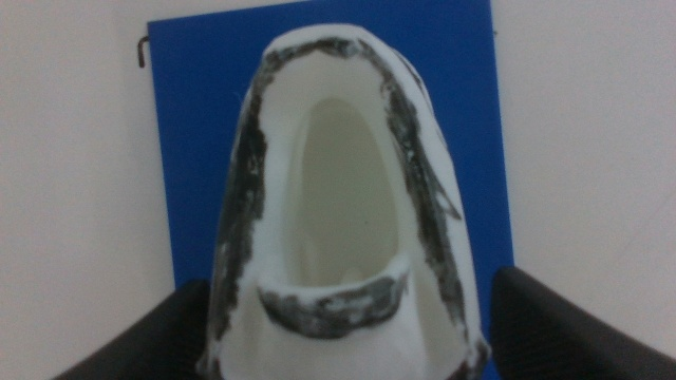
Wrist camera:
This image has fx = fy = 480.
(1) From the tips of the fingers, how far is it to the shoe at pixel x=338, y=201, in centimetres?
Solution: 3 centimetres away.
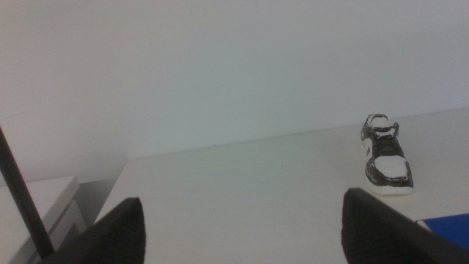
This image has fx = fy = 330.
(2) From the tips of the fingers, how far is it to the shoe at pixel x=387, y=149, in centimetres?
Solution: 39 centimetres away.
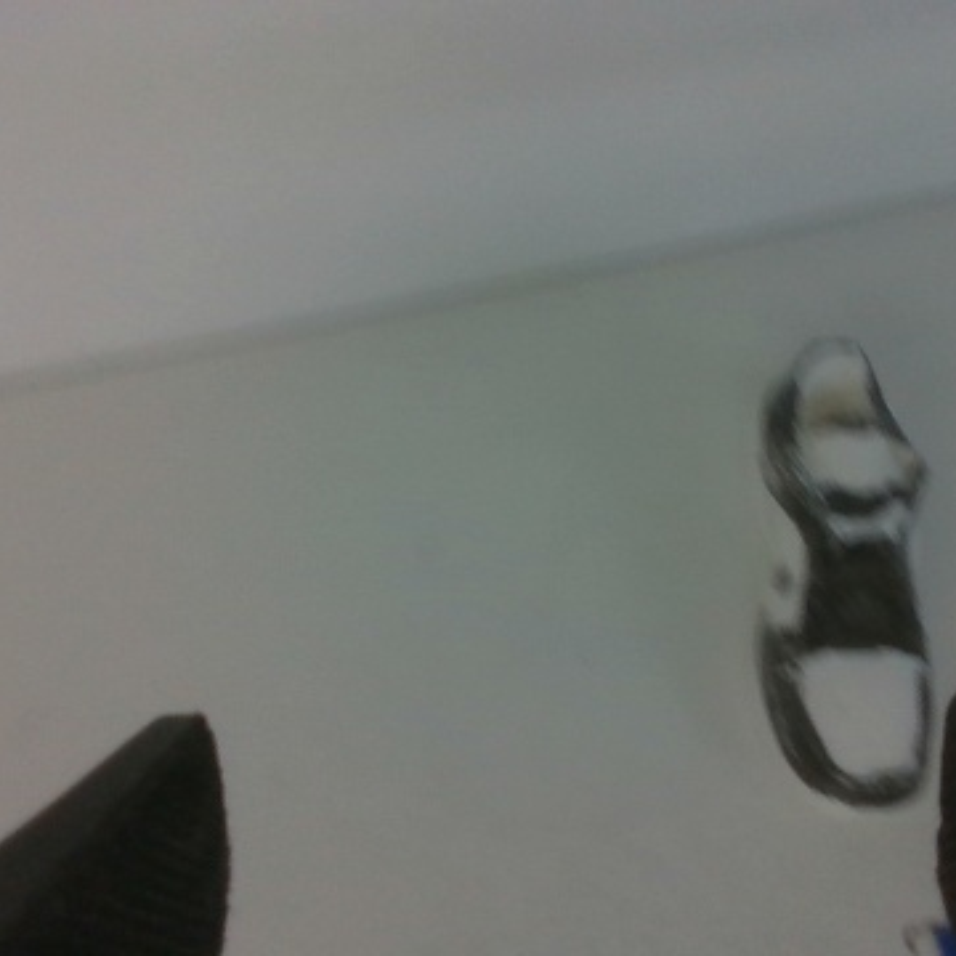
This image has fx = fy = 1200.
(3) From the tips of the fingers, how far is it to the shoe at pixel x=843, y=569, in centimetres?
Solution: 27 centimetres away.
